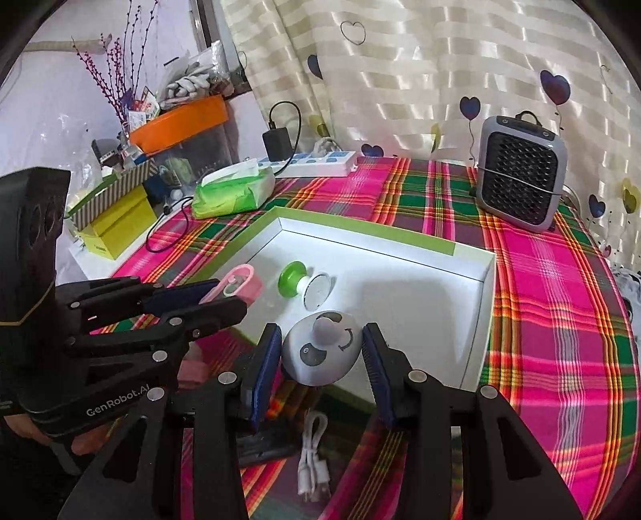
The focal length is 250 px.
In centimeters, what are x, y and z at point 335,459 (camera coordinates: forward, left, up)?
(11.6, -1.0, -11.6)

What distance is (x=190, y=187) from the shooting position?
51.2cm

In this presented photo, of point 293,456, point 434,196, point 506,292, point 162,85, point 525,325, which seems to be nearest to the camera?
point 293,456

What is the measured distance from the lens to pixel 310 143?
0.489 m

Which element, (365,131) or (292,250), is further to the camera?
(365,131)

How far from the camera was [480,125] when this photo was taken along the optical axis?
30.6 centimetres

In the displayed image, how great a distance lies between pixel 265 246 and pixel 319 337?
197mm

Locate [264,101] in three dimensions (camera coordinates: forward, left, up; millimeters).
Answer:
(445, 121, 370)

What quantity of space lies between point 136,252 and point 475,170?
0.649 metres

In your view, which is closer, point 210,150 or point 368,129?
point 368,129

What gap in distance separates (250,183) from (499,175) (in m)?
0.343

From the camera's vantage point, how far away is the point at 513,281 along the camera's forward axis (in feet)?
0.597

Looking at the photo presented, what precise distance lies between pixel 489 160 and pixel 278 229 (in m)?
0.275

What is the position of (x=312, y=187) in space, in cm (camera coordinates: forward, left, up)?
(39.1, 1.1, 13.3)

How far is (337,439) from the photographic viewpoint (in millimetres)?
126

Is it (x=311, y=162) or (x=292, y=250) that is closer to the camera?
(x=292, y=250)

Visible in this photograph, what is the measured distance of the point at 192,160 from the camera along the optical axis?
489 mm

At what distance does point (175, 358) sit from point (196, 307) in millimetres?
38

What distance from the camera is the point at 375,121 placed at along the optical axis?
1.308 feet

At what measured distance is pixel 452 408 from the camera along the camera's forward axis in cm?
6.2

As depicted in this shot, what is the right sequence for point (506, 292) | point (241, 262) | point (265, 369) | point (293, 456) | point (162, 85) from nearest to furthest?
point (265, 369)
point (293, 456)
point (506, 292)
point (241, 262)
point (162, 85)

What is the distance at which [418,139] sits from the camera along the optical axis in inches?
15.58

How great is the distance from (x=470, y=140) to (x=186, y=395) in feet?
1.646
